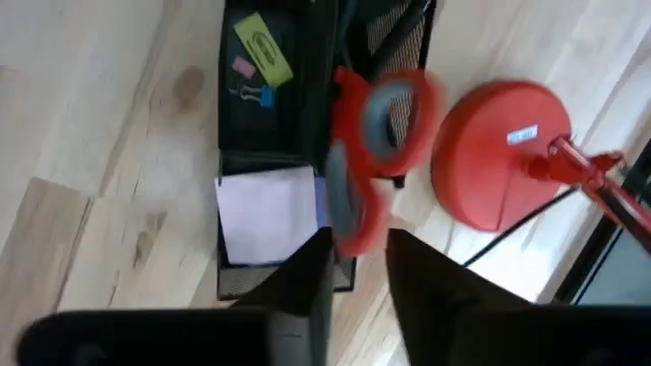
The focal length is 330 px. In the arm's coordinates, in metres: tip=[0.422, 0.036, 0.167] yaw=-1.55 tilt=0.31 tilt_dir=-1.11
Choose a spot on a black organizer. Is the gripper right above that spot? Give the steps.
Black organizer: pixel (272, 138)
Going straight down, the gripper lands at: (288, 162)
Error right in the image ≈ -0.012 m
Error up in the image ≈ 0.018 m
Image right, in the arm's axes = (cos(yaw), sin(yaw)) = (cos(-1.55), sin(-1.55)) = (0.021, -1.000)
Image up, in the arm's axes = (-sin(yaw), cos(yaw)) = (1.000, 0.021)
Move = error right * image right + error up * image up = -0.012 * (0.021, -1.000) + 0.018 * (1.000, 0.021) = (0.018, 0.012) m
Target = tip + move = (0.422, 0.036) + (0.018, 0.012) = (0.440, 0.048) m
Distance to move = sqrt(0.018^2 + 0.012^2) = 0.022 m
Lined up (within 0.02 m)? 0.022 >= 0.02, so no
